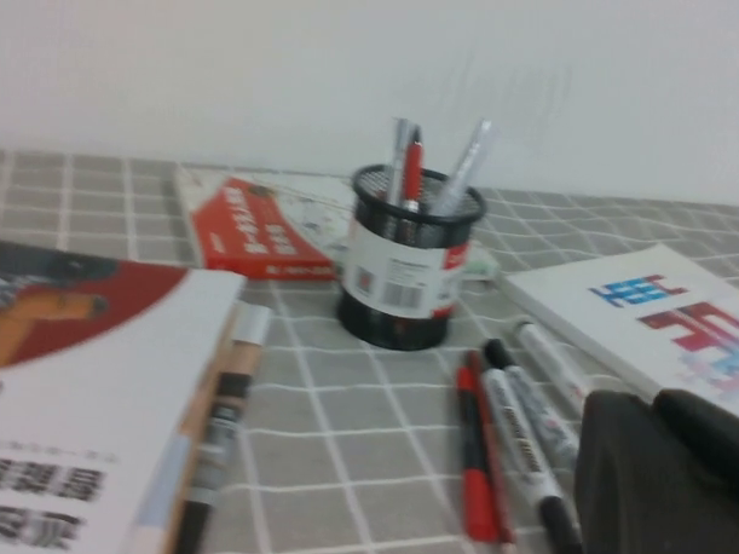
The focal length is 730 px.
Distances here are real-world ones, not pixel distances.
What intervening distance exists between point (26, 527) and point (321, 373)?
196 mm

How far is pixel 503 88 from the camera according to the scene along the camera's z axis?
778 millimetres

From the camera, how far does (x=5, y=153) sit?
2.170ft

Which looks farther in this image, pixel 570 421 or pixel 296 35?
pixel 296 35

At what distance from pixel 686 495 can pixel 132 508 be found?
28.2cm

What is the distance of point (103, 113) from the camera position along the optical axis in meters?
0.689

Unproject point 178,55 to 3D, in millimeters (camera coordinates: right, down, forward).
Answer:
(-175, -203, 677)

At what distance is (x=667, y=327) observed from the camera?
573 mm

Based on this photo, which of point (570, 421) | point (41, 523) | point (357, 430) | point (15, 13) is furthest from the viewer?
point (15, 13)

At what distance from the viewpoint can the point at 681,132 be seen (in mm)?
865

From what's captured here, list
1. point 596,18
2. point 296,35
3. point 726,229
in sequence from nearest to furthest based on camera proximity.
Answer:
point 296,35, point 596,18, point 726,229

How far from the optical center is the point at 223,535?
1.094ft

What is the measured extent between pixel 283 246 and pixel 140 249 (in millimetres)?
107

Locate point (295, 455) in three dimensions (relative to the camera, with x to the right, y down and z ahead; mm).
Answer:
(-39, 95, 387)

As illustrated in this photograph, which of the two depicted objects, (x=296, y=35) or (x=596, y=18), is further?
(x=596, y=18)

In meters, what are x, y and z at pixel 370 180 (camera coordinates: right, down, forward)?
(0.001, -0.065, 0.497)

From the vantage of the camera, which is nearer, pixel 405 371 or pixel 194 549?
pixel 194 549

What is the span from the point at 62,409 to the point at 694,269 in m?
0.563

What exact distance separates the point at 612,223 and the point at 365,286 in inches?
16.41

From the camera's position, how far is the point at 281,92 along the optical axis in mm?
720

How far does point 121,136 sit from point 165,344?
1.149 ft

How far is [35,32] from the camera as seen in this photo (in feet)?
2.091

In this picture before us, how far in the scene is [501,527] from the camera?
1.185 ft
